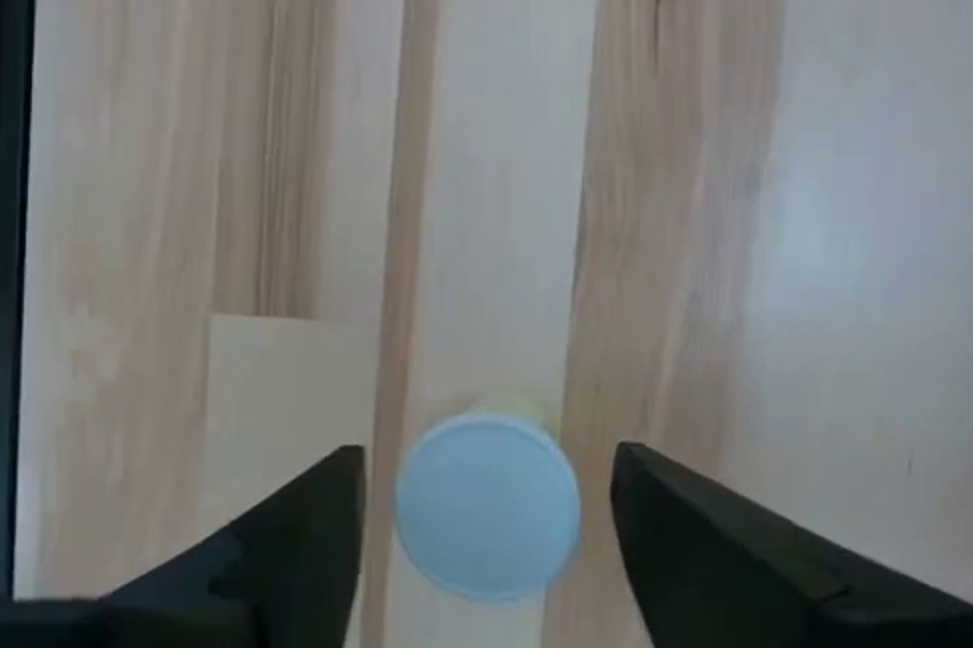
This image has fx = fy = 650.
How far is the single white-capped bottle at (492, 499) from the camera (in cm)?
8.8
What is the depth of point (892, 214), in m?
0.135
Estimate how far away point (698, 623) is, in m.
0.078
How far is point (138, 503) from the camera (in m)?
0.168
